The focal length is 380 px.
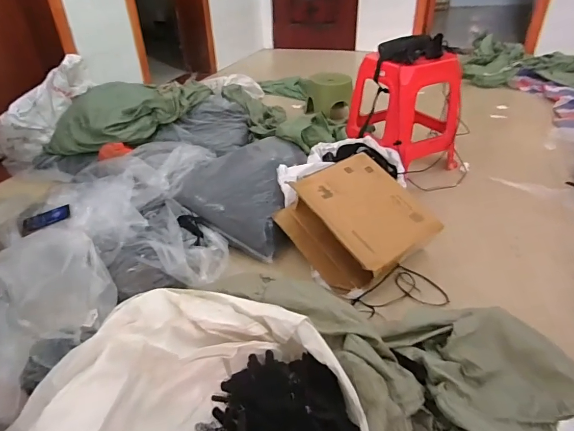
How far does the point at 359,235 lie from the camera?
3.869 feet

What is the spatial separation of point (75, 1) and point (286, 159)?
151.2cm

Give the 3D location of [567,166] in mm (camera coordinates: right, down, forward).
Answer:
(1156, -214, 1704)

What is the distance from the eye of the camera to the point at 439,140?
5.858ft

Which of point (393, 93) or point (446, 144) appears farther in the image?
point (446, 144)

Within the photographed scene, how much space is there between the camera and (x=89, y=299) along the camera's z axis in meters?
1.04

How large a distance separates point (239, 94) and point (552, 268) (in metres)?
1.51

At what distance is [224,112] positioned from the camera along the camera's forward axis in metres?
1.96

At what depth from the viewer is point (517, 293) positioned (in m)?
1.27

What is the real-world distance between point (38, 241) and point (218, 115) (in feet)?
3.76

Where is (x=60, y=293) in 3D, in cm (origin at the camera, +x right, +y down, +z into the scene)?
(-63.5, 21.5, 101.5)

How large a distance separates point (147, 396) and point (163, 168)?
0.99m

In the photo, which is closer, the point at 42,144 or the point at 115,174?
the point at 115,174

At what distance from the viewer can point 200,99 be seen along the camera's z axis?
1.91 m

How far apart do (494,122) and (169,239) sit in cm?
193.2

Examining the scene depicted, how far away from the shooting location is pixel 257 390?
709 millimetres

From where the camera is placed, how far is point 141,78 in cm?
241.5

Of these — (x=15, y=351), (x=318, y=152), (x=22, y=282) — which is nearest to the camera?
(x=15, y=351)

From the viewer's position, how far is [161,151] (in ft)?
5.24

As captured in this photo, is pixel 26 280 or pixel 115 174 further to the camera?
pixel 115 174

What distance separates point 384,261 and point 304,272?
252 mm

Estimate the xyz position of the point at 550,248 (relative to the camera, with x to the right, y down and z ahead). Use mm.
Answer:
(832, 98, 1314)

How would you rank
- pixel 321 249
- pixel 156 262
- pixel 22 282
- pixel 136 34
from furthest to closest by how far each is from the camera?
pixel 136 34 > pixel 321 249 > pixel 156 262 > pixel 22 282
